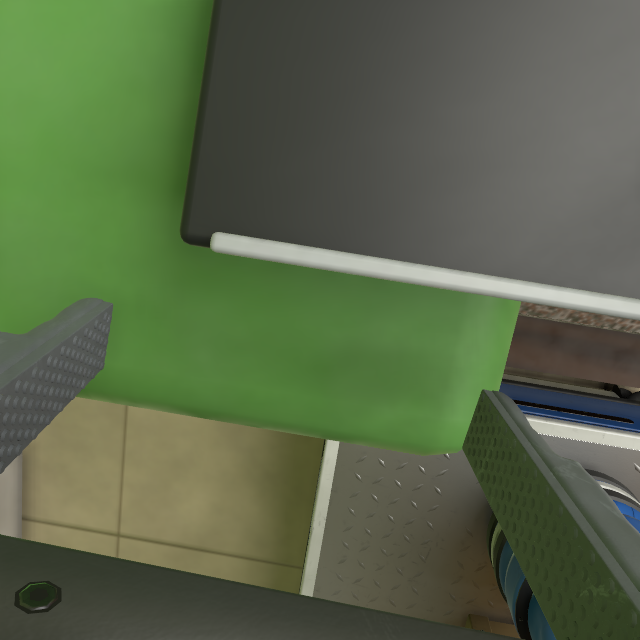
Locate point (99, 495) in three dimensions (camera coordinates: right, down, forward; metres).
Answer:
(-0.439, 0.349, 1.186)

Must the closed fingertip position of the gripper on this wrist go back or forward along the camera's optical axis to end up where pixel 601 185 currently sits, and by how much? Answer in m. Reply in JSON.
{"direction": "back", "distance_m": 0.036}

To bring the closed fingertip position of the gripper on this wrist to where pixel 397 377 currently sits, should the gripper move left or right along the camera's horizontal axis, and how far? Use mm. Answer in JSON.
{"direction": "right", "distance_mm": 41}

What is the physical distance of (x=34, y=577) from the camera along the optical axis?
0.067 metres

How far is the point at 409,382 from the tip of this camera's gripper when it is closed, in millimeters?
61

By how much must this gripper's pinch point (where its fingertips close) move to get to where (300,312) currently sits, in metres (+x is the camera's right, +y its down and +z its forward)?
(0.001, -0.023, 0.035)

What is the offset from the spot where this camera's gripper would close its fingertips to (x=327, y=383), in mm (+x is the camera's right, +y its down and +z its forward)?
(12, 6, 42)

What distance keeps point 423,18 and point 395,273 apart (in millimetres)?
73

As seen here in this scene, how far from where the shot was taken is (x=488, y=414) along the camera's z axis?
197 mm

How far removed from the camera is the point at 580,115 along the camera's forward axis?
0.170 meters

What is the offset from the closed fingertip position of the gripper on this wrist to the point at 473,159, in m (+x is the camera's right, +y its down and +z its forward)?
(0.053, -0.067, -0.035)

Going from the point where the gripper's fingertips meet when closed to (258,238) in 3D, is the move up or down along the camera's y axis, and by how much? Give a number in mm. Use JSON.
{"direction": "up", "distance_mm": 44}

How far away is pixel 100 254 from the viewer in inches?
9.50

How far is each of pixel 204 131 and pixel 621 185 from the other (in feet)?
0.399

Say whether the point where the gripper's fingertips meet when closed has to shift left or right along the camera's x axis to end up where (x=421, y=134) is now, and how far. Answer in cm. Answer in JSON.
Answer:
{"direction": "right", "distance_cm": 3.8}

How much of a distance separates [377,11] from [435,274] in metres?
0.077

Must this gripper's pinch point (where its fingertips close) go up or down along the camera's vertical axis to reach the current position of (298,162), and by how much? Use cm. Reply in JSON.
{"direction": "up", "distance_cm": 6.6}

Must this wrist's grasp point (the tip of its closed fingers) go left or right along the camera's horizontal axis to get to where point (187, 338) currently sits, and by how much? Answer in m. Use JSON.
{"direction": "left", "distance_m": 0.046}

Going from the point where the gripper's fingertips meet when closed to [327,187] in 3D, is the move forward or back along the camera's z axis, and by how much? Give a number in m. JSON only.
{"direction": "back", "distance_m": 0.033}

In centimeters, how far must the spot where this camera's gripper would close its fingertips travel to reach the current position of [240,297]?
5.1
